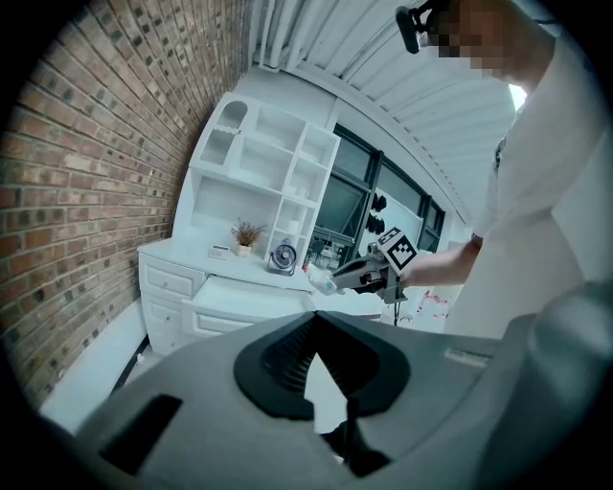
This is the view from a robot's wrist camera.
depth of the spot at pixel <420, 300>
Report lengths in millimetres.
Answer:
2072 millimetres
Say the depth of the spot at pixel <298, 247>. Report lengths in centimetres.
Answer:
115 centimetres
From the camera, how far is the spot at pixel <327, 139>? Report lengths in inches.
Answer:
42 inches
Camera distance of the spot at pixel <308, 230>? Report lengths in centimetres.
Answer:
111 centimetres
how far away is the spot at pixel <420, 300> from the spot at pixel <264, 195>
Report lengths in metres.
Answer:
2.86 metres
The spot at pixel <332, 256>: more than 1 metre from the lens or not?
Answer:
yes
